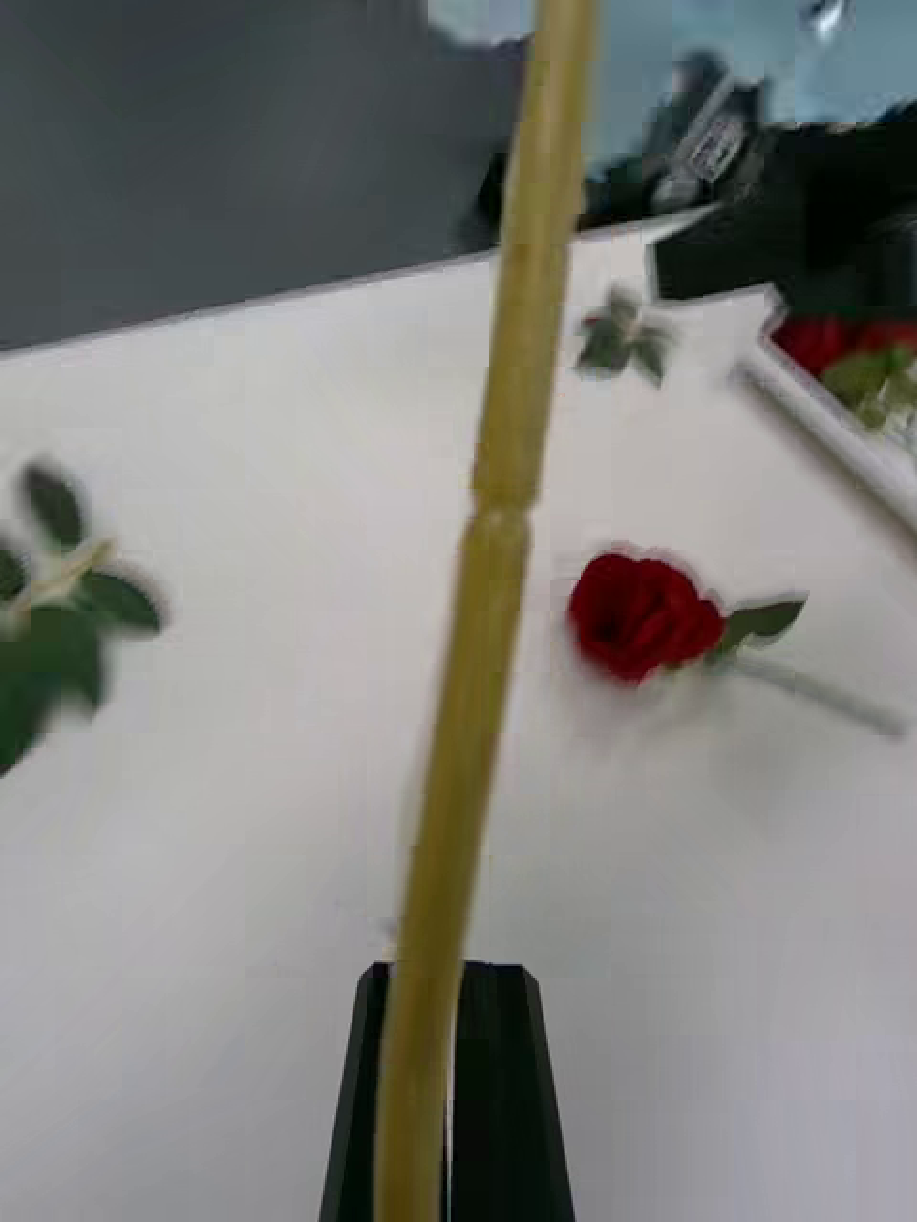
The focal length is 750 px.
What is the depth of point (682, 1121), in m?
0.346
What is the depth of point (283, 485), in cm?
44.6
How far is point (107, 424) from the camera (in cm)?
41.7
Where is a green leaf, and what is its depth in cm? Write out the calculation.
Location: (52, 503)
Edges: (37, 517), (71, 493)
Size in pixels = sqrt((71 - 37)^2 + (517 - 493)^2) = 42 px
Actual size: about 1.9 cm
Distance from the camera = focal length * actual size / size in pixels = 750 * 1.9 / 42 = 33.9 cm
